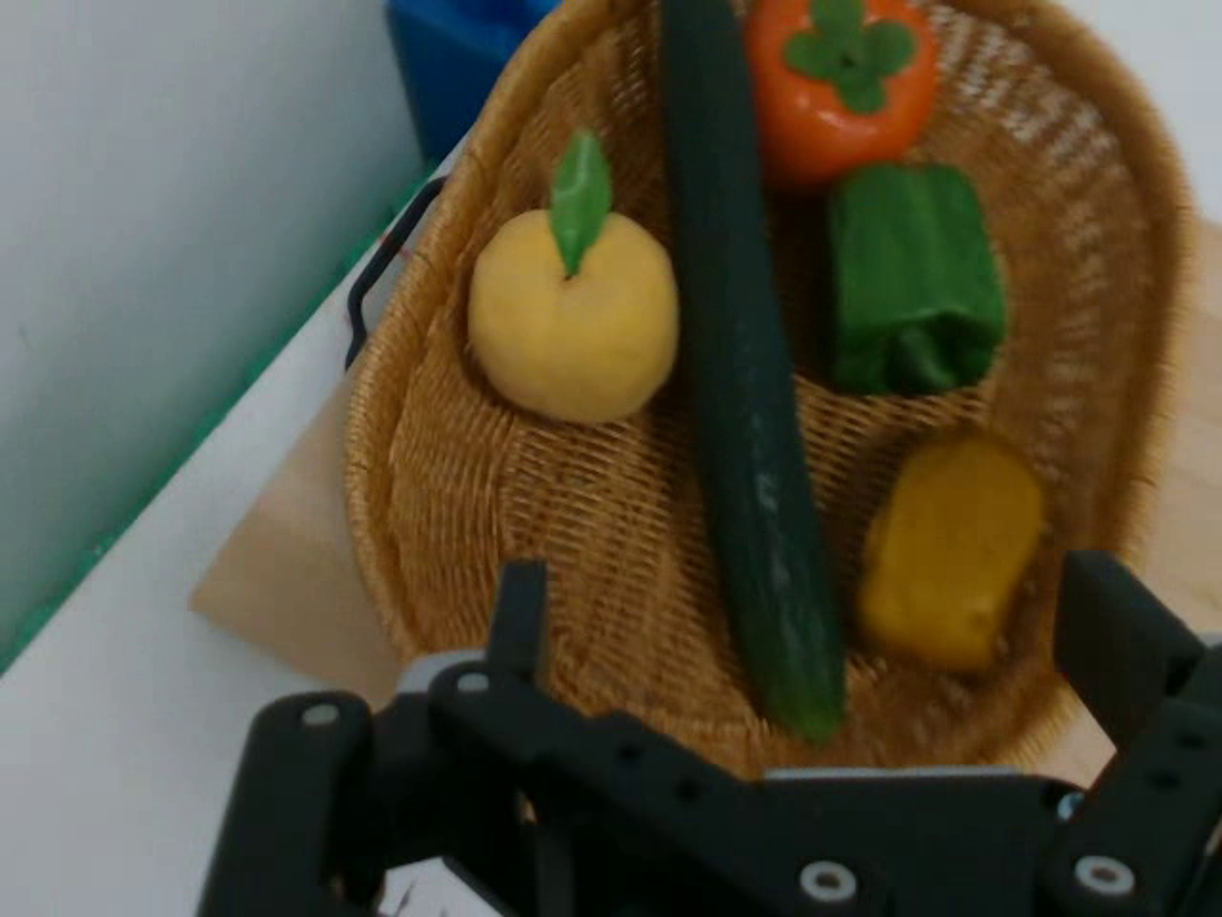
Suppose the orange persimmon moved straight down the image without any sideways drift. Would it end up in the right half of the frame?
yes
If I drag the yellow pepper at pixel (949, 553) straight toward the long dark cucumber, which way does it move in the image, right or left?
left
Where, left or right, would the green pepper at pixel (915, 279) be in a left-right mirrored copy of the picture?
left
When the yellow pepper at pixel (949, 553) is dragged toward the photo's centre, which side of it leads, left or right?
left
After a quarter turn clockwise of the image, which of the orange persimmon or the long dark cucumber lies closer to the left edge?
the long dark cucumber
